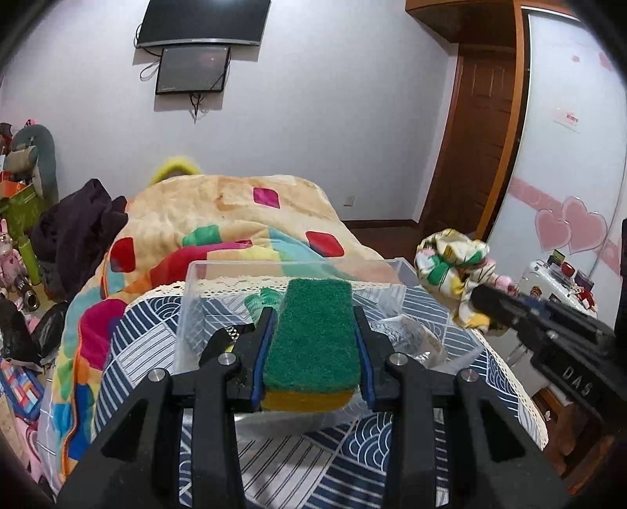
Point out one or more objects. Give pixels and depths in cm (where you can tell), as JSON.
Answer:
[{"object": "clear plastic bin", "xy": [220, 274]}, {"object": "green-and-yellow sponge", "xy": [314, 337], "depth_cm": 9.0}, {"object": "blue-and-white wave cloth", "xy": [298, 462]}, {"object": "colourful blanket", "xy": [220, 219], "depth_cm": 56.8}]

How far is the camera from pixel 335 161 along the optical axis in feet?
5.415

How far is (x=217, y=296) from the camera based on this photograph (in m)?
0.281

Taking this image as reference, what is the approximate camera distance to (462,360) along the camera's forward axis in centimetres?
16.7

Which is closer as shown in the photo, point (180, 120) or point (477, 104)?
point (180, 120)

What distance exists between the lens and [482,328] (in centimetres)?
11.4

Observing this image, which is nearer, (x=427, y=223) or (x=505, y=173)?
(x=505, y=173)

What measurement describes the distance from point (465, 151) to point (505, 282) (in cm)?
210.0

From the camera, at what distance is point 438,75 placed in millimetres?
1521

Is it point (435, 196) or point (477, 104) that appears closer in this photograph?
point (477, 104)

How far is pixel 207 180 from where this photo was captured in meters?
0.688

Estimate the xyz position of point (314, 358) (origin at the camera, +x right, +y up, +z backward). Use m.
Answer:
(0.000, -0.038, -0.081)

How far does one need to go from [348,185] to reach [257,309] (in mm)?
1756

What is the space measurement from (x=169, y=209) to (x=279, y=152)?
1.039 m

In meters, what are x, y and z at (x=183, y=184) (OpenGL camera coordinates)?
(-0.405, 0.215, -0.648)

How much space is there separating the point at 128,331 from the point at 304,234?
474mm

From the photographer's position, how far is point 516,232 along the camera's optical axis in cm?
91.9

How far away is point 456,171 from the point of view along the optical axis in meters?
1.762
